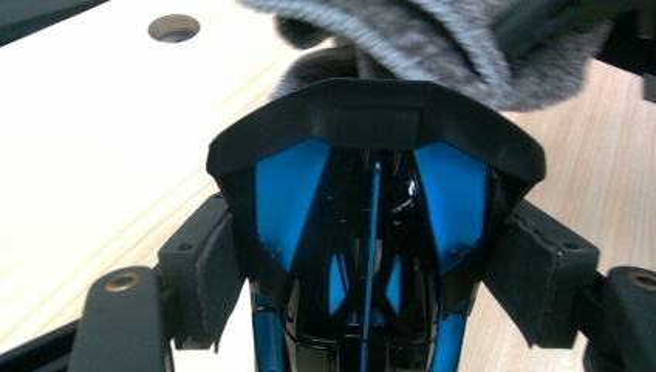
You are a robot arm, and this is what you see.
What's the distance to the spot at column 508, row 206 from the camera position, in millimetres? around 75 millimetres
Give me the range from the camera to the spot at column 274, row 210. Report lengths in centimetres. around 7.6 centimetres
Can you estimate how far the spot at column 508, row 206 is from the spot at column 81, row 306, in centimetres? around 21.9 centimetres
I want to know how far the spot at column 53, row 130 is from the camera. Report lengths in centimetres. around 24.9 centimetres
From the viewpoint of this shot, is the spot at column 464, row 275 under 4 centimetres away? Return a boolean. false
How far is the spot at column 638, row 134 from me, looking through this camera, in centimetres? around 30.6 centimetres
